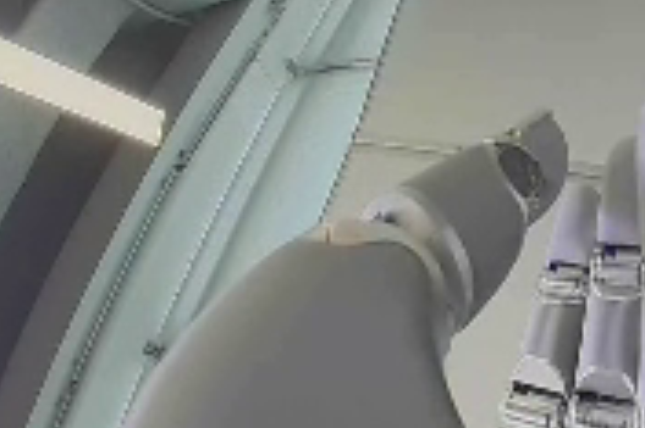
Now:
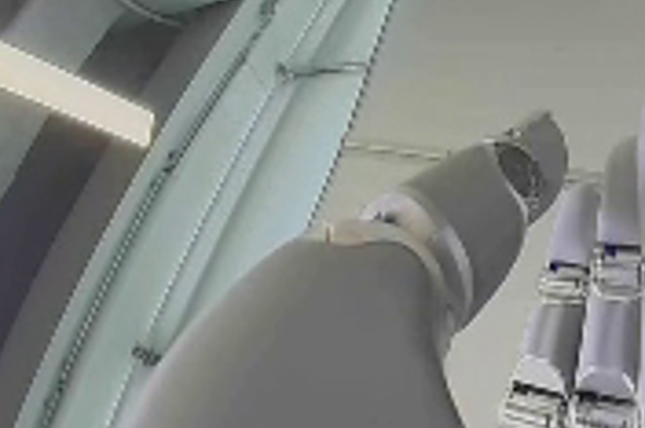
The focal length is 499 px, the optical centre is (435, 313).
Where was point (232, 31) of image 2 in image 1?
[242, 28]
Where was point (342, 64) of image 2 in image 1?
[351, 60]
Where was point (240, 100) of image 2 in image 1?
[250, 98]
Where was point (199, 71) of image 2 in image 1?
[210, 68]
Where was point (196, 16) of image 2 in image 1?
[205, 15]
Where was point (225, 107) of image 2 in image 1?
[235, 105]
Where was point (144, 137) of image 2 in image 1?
[156, 135]
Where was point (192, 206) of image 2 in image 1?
[203, 204]
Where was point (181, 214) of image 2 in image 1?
[192, 211]
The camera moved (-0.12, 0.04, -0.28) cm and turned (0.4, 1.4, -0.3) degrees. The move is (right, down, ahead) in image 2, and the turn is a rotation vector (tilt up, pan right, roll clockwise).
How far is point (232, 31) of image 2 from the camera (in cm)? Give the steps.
Same point in image 1: (242, 28)
Lens distortion: too large to triangulate
Depth ≈ 182.2 cm
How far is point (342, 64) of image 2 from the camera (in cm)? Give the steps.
Same point in image 1: (351, 60)
Lens distortion: too large to triangulate
Depth ≈ 195.1 cm
